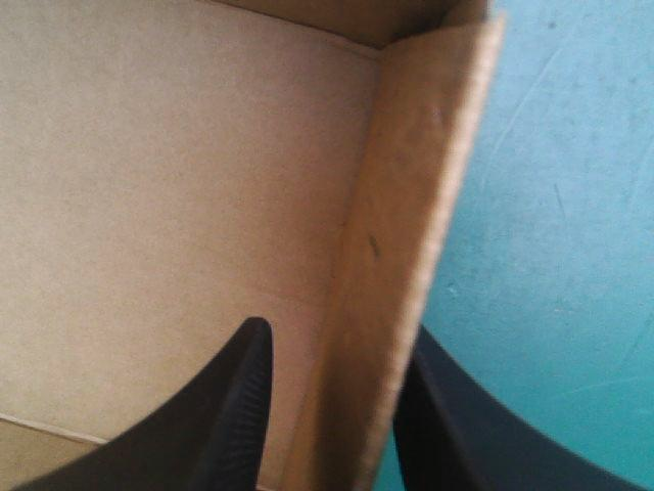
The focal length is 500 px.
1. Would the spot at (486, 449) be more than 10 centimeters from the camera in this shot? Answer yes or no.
No
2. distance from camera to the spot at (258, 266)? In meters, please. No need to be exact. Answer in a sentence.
From where the picture was taken, the spot at (258, 266) is about 0.18 meters away.
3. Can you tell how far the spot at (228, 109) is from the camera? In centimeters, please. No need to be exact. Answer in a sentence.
Seen from the camera, the spot at (228, 109) lies at a depth of 17 centimeters.
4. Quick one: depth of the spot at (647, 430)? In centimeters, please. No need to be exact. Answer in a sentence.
Relative to the camera, the spot at (647, 430) sits at a depth of 18 centimeters.
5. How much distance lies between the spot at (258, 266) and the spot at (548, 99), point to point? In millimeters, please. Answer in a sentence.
From the spot at (258, 266) to the spot at (548, 99) it is 109 millimeters.
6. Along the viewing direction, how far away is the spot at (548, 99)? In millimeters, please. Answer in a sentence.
The camera is separated from the spot at (548, 99) by 158 millimeters.
